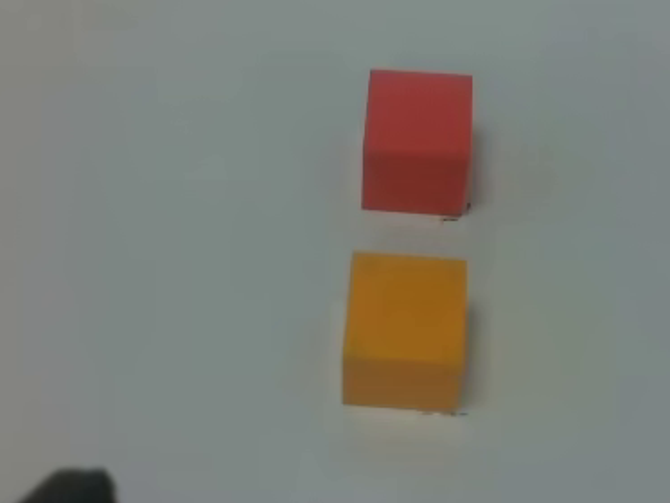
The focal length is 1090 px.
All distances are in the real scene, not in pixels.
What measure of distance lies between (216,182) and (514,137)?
0.417ft

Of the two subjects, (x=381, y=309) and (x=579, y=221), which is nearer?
(x=381, y=309)

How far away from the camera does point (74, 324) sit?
0.414 m

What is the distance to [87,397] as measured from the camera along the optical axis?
15.64 inches

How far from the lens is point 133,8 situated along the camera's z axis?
0.502 m

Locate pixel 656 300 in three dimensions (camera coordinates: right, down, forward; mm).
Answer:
(124, 19, 418)

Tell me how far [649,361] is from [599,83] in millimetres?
138

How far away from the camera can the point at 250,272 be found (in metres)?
0.425

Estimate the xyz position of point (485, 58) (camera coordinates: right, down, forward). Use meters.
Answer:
(0.068, -0.087, 0.487)

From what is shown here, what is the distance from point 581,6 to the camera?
0.504 metres

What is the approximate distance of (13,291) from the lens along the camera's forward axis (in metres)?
0.421

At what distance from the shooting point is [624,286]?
1.382 feet

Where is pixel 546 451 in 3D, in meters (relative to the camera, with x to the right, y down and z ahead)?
(0.075, 0.071, 0.385)

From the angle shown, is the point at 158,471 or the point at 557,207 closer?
the point at 158,471

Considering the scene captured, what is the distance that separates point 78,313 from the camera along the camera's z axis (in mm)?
416

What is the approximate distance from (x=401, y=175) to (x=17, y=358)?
157 mm

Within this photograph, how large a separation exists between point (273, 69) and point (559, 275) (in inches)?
6.18

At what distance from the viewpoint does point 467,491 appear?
1.237 feet

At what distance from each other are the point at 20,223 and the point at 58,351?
0.061 meters

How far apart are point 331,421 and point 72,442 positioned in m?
0.090

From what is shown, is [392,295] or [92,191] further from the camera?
[92,191]
